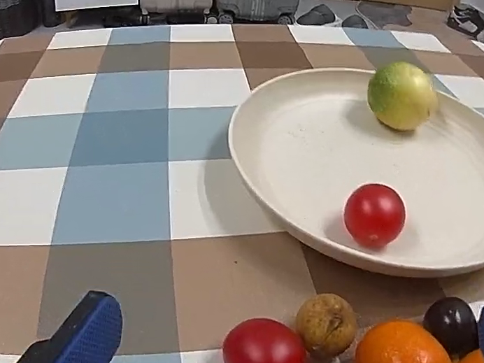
[request] please estimate depth for the red tomato at 375,208
Give it in cm. Round it.
[reply] 23 centimetres
[request] How wide is the red tomato at 375,208 where the fingers would close on it? Give it in cm. Round it.
[reply] 3 centimetres
[request] Estimate depth: the white plate. Give it in cm. Round it.
[reply] 32 centimetres
